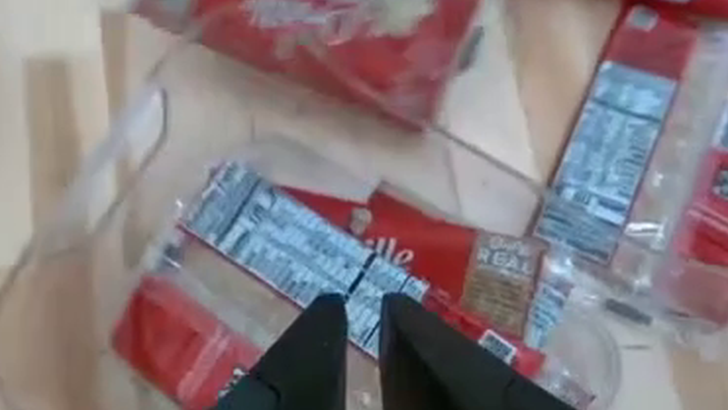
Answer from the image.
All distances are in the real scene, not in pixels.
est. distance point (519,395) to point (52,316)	11.3 inches.
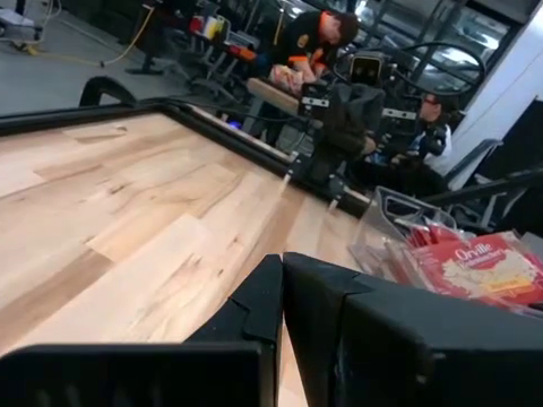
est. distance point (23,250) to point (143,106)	20.3 inches.
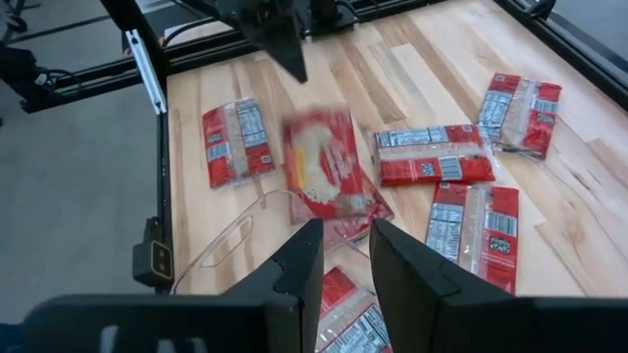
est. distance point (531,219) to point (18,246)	78.5 inches.
